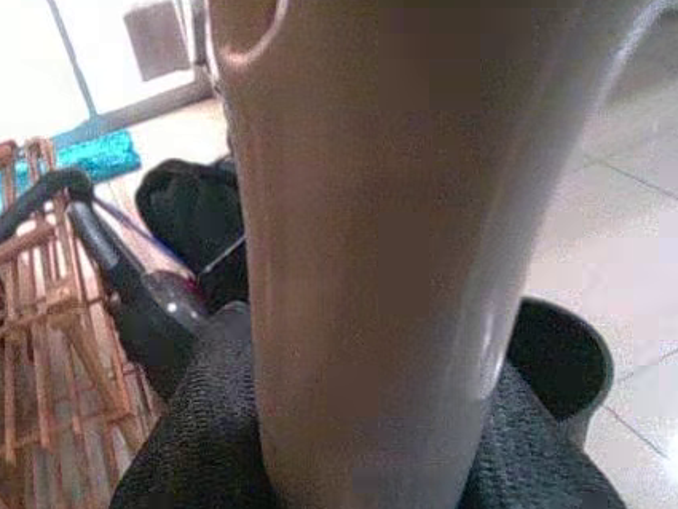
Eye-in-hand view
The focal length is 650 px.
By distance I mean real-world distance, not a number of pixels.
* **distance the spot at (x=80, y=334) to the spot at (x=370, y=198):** 74.7 centimeters
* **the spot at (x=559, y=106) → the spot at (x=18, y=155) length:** 115.1 centimeters
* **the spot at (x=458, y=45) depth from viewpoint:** 4.8 centimeters
